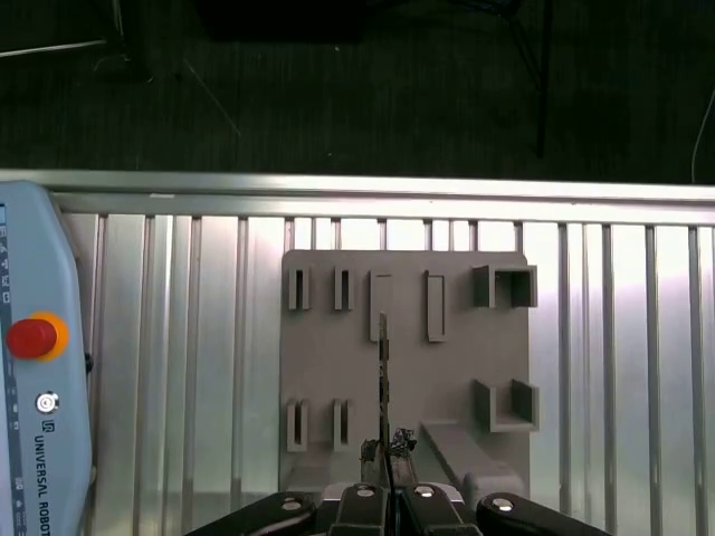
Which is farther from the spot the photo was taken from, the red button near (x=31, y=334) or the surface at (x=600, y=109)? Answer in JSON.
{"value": "surface at (x=600, y=109)"}
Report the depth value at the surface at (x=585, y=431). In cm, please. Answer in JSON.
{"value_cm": 37.5}
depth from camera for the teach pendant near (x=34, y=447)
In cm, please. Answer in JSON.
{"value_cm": 32.7}
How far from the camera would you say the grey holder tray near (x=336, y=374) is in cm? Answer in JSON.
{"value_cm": 36.6}
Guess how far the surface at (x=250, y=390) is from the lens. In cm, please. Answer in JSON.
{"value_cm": 36.8}
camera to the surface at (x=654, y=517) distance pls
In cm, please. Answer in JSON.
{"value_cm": 37.3}
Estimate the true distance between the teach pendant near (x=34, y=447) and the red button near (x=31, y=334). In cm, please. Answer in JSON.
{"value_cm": 8.9}
